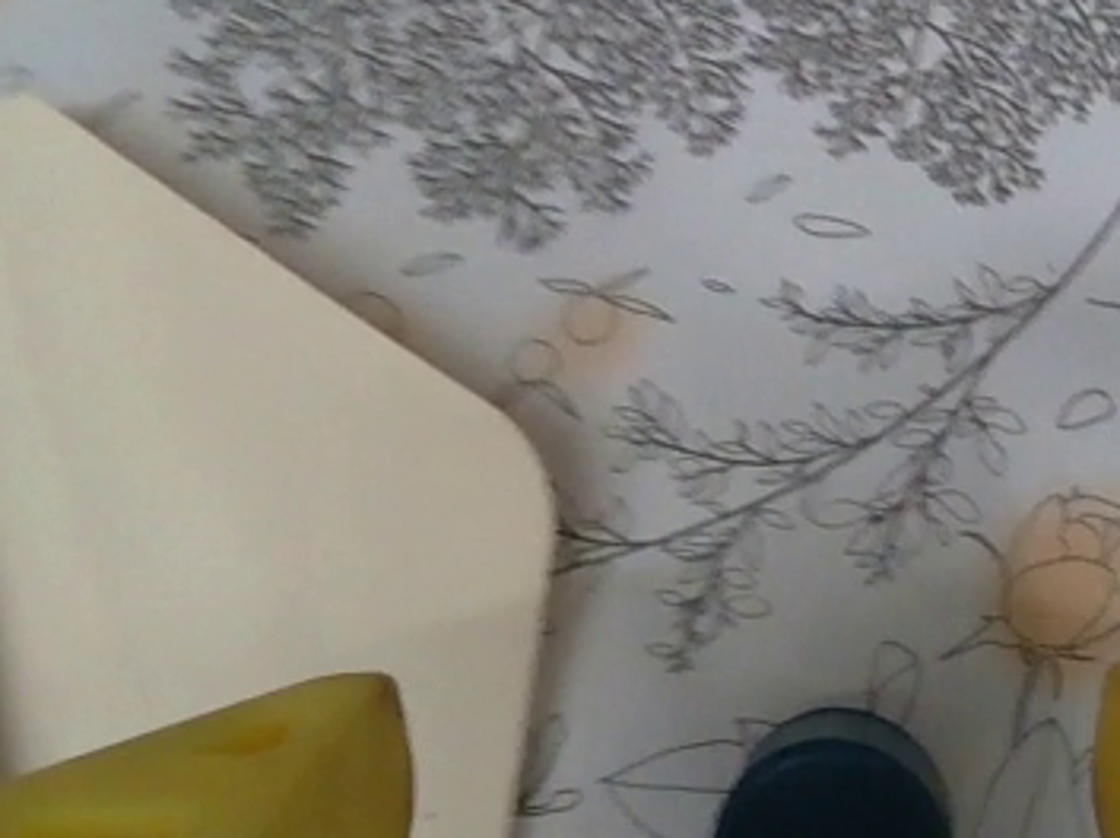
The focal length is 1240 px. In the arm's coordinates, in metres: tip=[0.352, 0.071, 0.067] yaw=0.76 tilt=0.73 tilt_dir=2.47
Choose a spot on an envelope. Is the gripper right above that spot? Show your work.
Envelope: pixel (217, 499)
Going straight down, the gripper lands at: (805, 694)
Offset right in the image: about -0.076 m
Offset up in the image: about 0.024 m
Image right, in the arm's axes = (cos(yaw), sin(yaw)) = (cos(0.76), sin(0.76)) = (0.725, 0.689)
Image up, in the arm's axes = (-sin(yaw), cos(yaw)) = (-0.689, 0.725)
Move = offset right * image right + offset up * image up = -0.076 * (0.725, 0.689) + 0.024 * (-0.689, 0.725) = (-0.072, -0.035) m
Target = tip + move = (0.352, 0.071) + (-0.072, -0.035) = (0.280, 0.036) m
Distance to move = sqrt((-0.072)^2 + (-0.035)^2) = 0.080 m
Lined up (within 0.02 m)? 0.080 >= 0.02, so no
